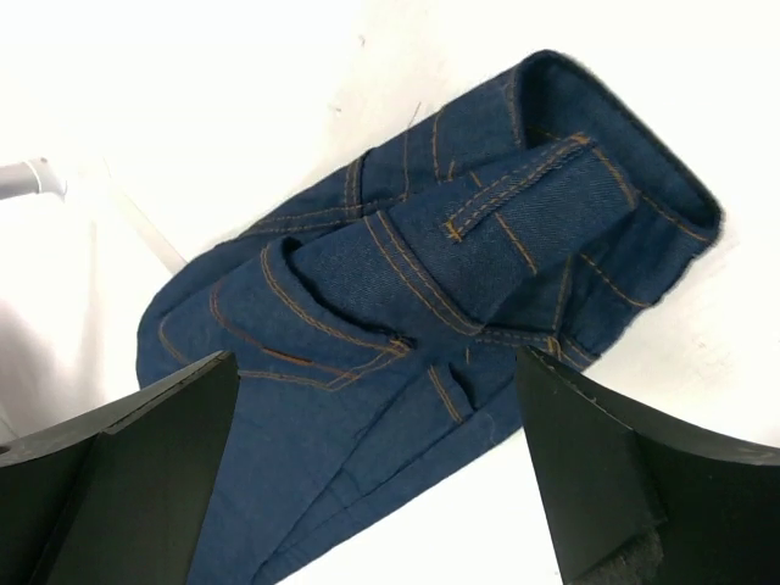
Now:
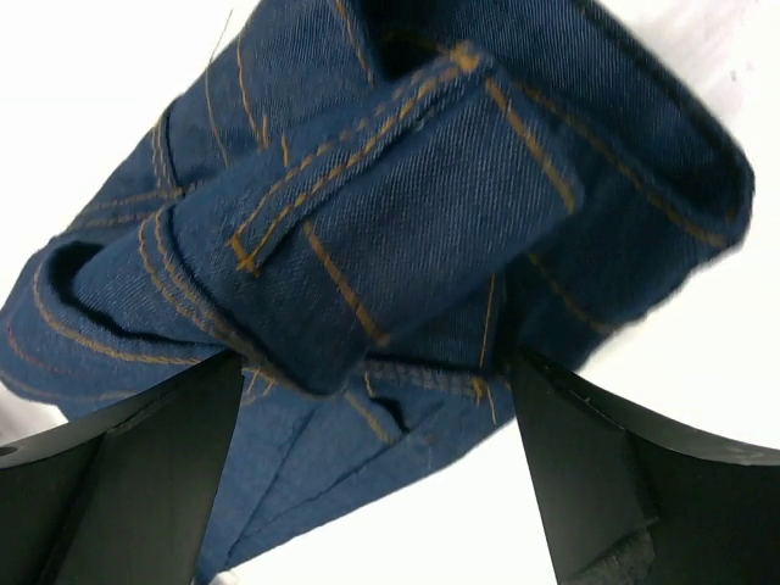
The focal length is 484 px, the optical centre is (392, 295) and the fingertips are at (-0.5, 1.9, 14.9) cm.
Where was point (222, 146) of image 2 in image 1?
[407, 177]
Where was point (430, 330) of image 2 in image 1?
[521, 304]
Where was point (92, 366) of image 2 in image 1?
[274, 325]
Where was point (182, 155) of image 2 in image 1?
[370, 182]
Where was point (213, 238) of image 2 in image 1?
[428, 224]
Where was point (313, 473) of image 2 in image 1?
[379, 462]
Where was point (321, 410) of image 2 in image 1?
[405, 392]
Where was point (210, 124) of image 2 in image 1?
[402, 164]
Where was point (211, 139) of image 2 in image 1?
[399, 173]
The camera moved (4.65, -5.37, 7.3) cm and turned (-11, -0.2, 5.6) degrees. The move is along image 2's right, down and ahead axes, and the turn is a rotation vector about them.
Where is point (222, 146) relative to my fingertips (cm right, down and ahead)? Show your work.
In image 1: (407, 177)
Lens distortion: small
Without the rotation = (407, 177) rotated by (11, 0.2, -5.6) degrees = (393, 71)
Shift in x = 393 − 222 = 171 px
Pixels from centre = 393 − 392 = 1 px
Depth = (focal length × move right − pixels from centre × move ahead) / shift = (484 × 4.65 − 1 × 7.3) / 171 = (2250.6 − 7.3) / 171 = 2243.3 / 171 = 13.1 cm
Right of the camera = (x − centre x) × depth / focal length = (222 − 392) × 13.1 / 484 = -4.6 cm
Down from the camera = (y − centre y) × depth / focal length = (146 − 295) × 13.1 / 484 = -4.0 cm
From the fingertips = (right, down, depth) − fingertips = (-4.6, -4.0, 13.1) − (-0.5, 1.9, 14.9) = (-4.1, -5.9, -1.8) cm
Would the fingertips close on that exact spot? no
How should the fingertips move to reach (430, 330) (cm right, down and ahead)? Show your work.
In image 1: (521, 304)
Lens distortion: small
Without the rotation = (521, 304) rotated by (11, 0.2, -5.6) degrees = (521, 197)
Shift in y = 197 − 330 = -133 px
Pixels from centre = 197 − 295 = -98 px
Depth = (focal length × move down − pixels from centre × move ahead) / shift = (484 × (-5.37) − (-98) × 7.3) / (-133) = (-2599.08 − (-715.4)) / (-133) = -1883.68 / (-133) = 14.2 cm
Right of the camera = (x − centre x) × depth / focal length = (430 − 392) × 14.2 / 484 = 1.1 cm
Down from the camera = (y − centre y) × depth / focal length = (330 − 295) × 14.2 / 484 = 1.0 cm
From the fingertips = (right, down, depth) − fingertips = (1.1, 1.0, 14.2) − (-0.5, 1.9, 14.9) = (1.6, -0.9, -0.7) cm
Would the fingertips close on that exact spot? maybe
